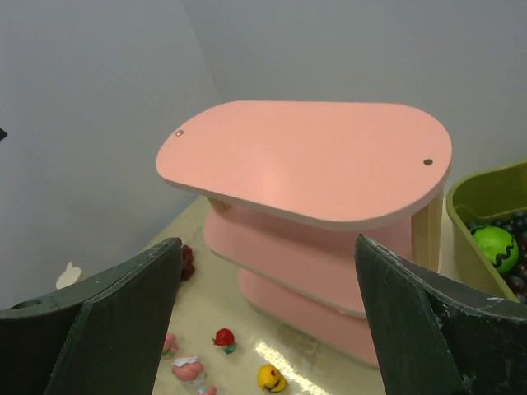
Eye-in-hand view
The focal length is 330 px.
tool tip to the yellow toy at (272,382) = 437 millimetres
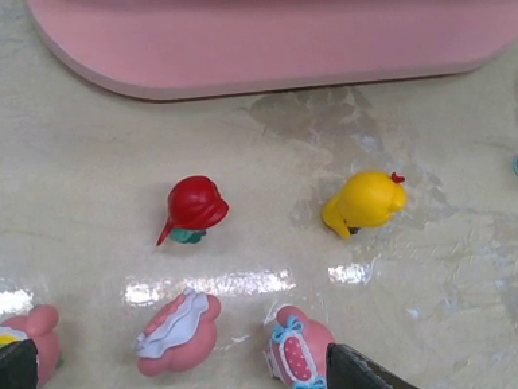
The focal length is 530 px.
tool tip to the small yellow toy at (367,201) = 220 millimetres
